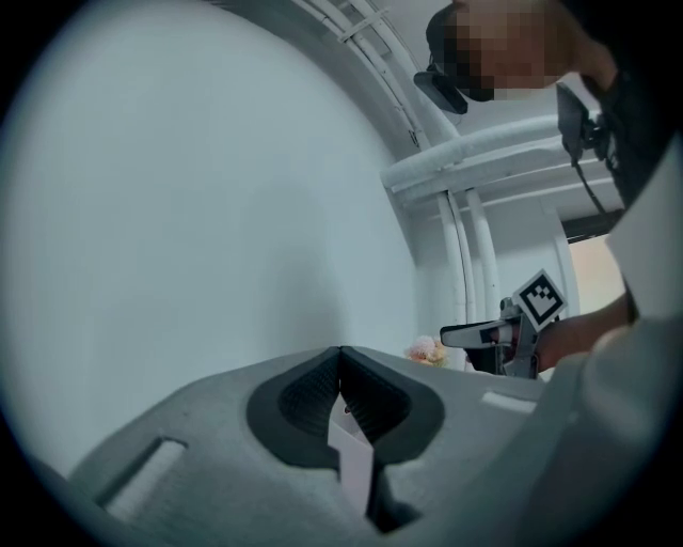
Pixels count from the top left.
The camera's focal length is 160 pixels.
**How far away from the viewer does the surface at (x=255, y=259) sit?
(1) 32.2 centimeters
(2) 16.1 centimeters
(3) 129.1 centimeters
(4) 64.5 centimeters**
1

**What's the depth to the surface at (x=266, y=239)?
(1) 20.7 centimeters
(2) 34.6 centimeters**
2

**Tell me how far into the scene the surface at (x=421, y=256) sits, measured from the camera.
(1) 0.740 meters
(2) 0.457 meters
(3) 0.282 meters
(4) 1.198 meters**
4

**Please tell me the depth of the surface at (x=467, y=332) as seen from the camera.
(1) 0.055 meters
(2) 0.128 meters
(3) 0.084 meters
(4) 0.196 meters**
4

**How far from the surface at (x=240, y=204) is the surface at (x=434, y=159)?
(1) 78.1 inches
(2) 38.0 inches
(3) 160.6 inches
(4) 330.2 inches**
2

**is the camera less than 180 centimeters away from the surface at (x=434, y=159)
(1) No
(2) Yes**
2

